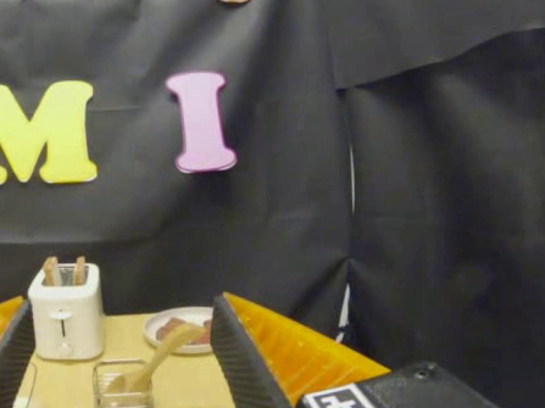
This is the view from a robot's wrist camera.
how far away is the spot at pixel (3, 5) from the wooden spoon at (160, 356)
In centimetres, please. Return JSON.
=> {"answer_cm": 106.5}
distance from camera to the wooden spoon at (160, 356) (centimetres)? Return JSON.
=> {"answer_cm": 43.3}
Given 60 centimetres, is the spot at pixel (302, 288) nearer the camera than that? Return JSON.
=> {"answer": false}
